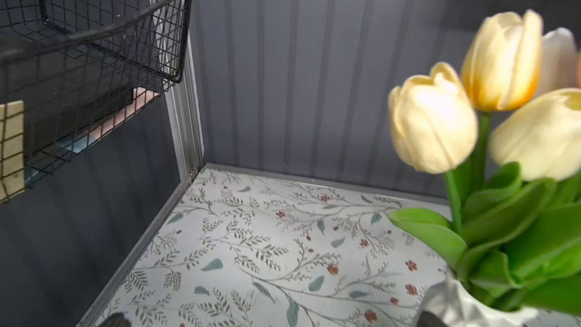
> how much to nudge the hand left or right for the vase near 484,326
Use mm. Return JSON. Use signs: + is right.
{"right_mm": 140}
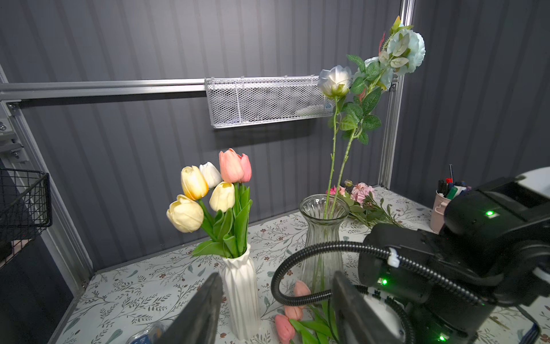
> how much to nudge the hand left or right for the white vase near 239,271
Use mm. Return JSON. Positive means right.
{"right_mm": -61}
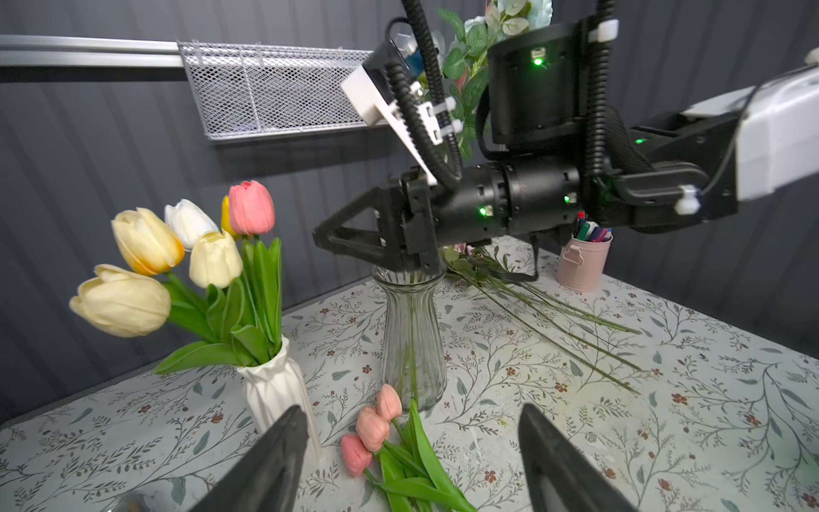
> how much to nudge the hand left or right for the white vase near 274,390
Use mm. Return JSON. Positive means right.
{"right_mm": -138}
